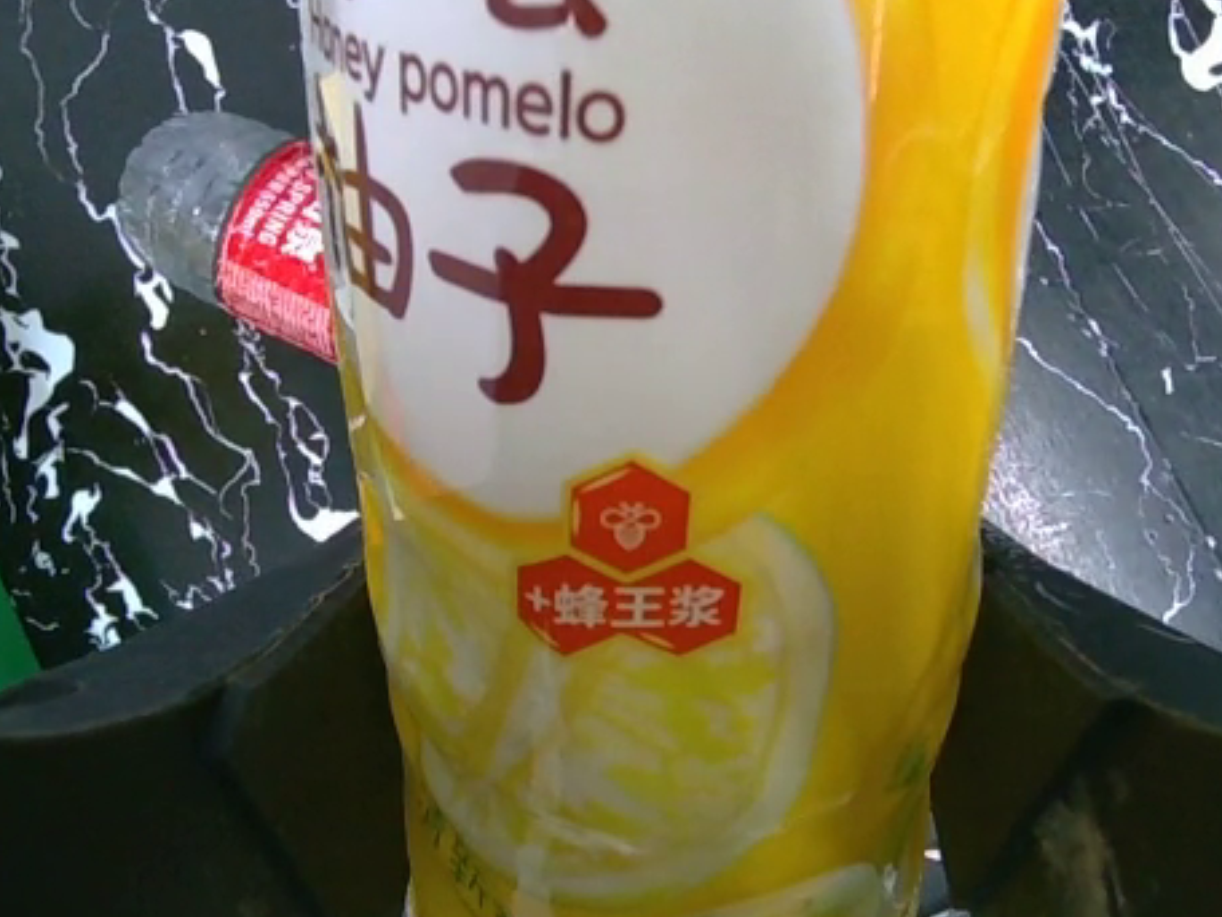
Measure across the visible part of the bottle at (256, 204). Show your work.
Actual size: about 5.9 cm
Edges: (212, 301), (287, 138)
Apparent size = sqrt((287 - 212)^2 + (301 - 138)^2) = 179 px
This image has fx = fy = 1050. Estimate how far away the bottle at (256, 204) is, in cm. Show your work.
Depth = focal length * actual size / apparent size = 1050 * 5.9 / 179 = 34.6 cm
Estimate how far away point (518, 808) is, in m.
0.087
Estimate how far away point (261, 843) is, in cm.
7.7
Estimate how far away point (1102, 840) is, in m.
0.075
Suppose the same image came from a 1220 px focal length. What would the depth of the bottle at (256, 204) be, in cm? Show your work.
Depth = focal length * actual size / apparent size = 1220 * 5.9 / 179 = 40.2 cm
